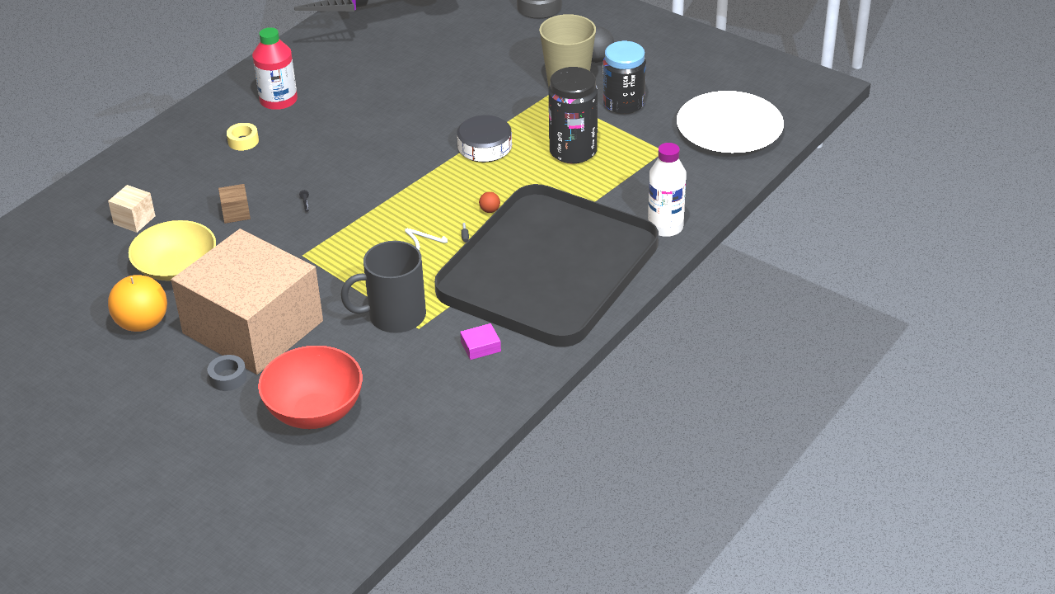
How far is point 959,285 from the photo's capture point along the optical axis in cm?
366.3

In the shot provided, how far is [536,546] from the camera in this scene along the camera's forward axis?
3125 mm

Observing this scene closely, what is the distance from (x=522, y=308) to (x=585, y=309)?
0.09 metres

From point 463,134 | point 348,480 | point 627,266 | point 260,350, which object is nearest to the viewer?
point 348,480

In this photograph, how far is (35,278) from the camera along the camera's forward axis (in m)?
2.35

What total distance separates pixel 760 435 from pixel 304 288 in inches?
55.33

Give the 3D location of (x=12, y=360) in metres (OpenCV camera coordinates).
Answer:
(-0.699, 0.086, 2.218)

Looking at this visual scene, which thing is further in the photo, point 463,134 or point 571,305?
point 463,134

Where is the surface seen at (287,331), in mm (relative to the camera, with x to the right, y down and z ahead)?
(-324, 46, 2203)

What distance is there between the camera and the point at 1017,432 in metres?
3.32

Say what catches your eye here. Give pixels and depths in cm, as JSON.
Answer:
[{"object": "ball", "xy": [489, 202], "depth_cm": 241.3}, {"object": "plate", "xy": [730, 121], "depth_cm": 259.1}]

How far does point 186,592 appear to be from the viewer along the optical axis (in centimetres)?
191.3

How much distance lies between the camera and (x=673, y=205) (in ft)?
7.71

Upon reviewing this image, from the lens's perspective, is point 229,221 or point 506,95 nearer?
point 229,221

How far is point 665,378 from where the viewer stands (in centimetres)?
346.2

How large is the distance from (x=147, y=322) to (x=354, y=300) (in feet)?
0.93

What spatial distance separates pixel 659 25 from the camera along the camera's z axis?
281.4 cm

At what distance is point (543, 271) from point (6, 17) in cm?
282.7
